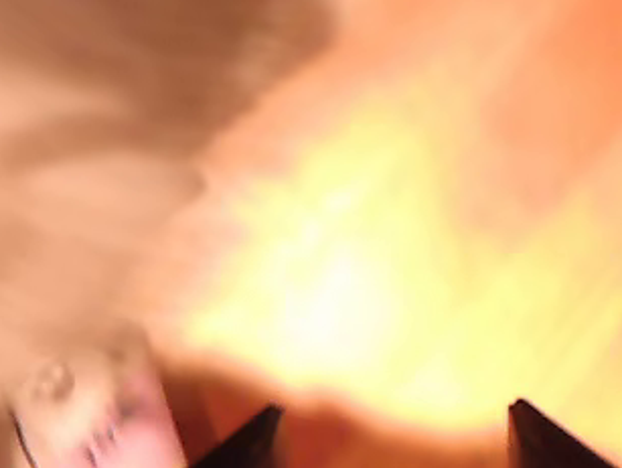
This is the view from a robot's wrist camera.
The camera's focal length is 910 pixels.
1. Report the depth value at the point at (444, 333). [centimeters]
Approx. 26.8 cm
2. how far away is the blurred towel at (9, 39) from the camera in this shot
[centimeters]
Approx. 25.7 cm
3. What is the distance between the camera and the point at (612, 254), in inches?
Approx. 11.3 in
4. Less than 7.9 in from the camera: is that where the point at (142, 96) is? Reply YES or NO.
NO
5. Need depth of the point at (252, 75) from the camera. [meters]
Approx. 0.271 m
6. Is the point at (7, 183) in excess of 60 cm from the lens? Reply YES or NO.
NO
